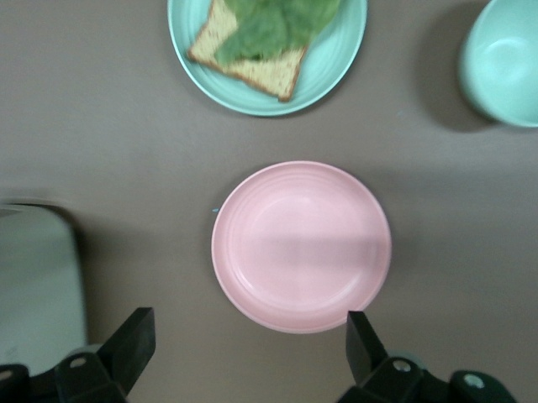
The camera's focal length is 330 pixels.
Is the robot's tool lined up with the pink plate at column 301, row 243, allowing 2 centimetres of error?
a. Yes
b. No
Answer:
b
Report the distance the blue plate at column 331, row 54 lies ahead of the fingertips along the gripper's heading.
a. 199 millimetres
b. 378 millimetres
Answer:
a
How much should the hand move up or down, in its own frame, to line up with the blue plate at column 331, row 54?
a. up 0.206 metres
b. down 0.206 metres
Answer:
a
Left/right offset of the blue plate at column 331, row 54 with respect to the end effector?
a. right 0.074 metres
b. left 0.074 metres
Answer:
a
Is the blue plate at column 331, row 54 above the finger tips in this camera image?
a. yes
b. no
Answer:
a
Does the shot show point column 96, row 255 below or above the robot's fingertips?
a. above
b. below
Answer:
a
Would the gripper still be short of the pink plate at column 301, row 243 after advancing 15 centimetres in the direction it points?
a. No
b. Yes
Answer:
b
